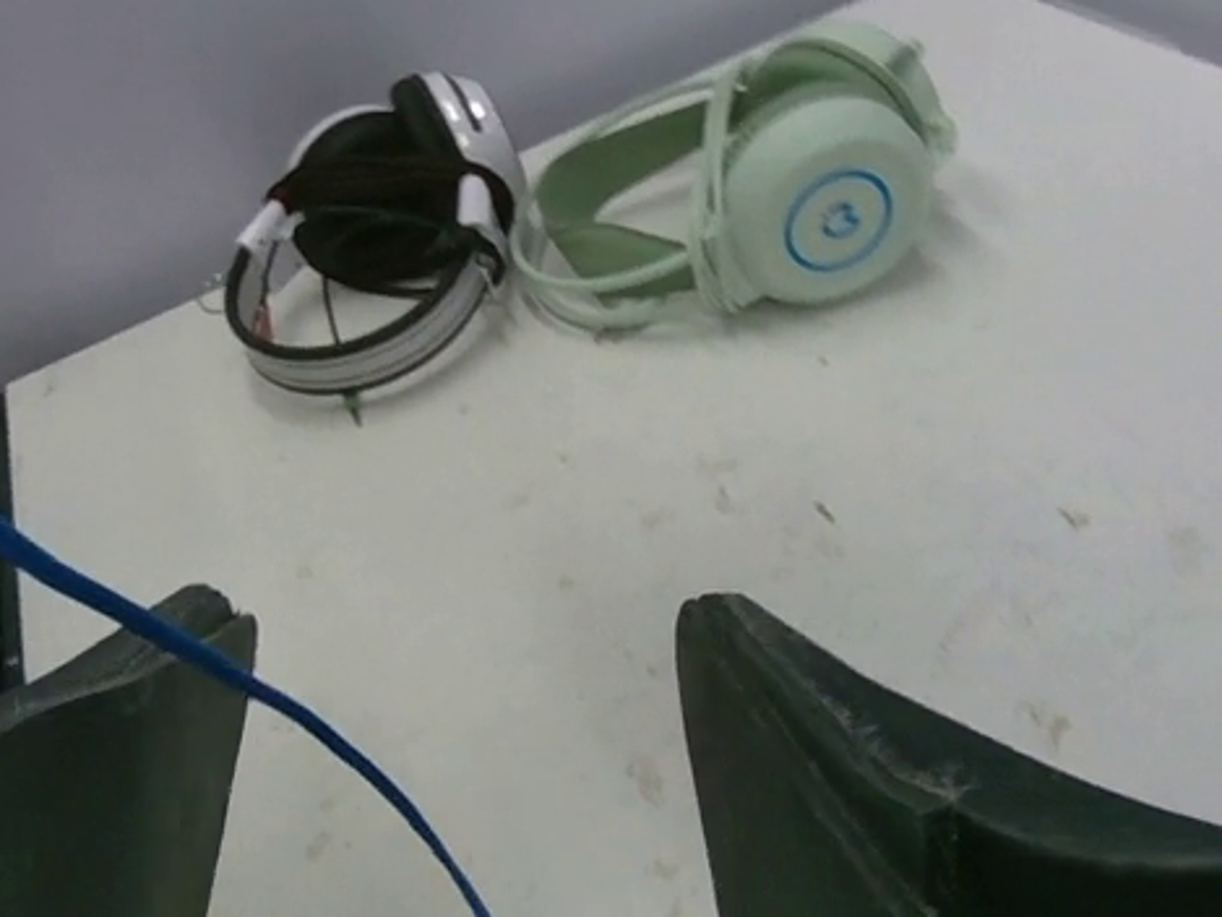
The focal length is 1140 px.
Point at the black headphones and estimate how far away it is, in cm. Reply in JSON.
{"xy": [397, 191], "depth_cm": 62.3}
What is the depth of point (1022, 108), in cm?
63.9
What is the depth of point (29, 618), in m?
0.555
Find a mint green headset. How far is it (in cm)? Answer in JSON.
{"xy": [819, 126], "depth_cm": 50.0}
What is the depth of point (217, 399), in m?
0.647
